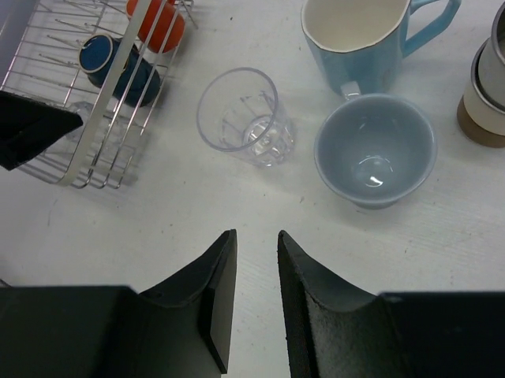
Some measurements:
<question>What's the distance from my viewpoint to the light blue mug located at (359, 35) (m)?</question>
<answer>About 0.249 m.</answer>
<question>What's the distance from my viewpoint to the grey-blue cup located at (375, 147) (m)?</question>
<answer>About 0.282 m.</answer>
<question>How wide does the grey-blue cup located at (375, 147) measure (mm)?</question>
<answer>The grey-blue cup located at (375, 147): about 84 mm.</answer>
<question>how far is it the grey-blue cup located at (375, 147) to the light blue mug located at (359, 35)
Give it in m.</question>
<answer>Roughly 0.095 m.</answer>
